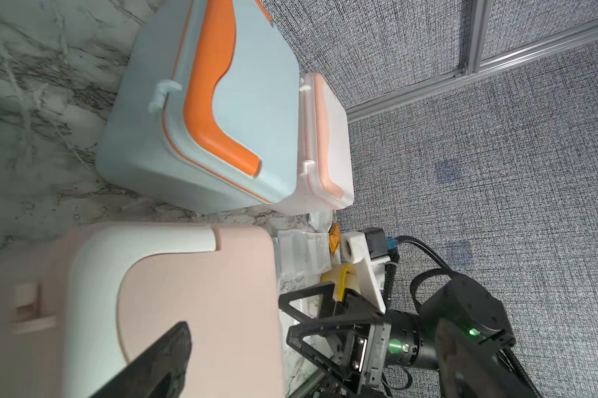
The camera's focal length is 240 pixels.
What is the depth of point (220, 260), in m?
0.19
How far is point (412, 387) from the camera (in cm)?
67.7
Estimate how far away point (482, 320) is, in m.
0.23
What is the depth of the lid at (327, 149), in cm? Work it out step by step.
True span ≈ 21.6 cm
Edges: (322, 77), (332, 205)
Span in pixels = √((332 − 322)² + (205 − 77)²) = 128 px
Depth = focal length × true span / span in pixels = 240 × 21.6 / 128 = 40.5 cm
